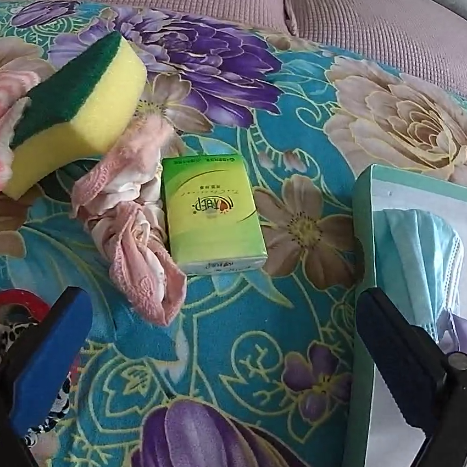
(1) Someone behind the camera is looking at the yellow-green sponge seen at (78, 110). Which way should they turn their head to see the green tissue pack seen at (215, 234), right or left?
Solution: Right.
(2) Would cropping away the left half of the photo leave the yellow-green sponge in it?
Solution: No.
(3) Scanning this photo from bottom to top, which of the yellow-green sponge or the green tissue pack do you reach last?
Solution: The yellow-green sponge.
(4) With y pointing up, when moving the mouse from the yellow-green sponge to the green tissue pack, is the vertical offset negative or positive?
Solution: Negative.
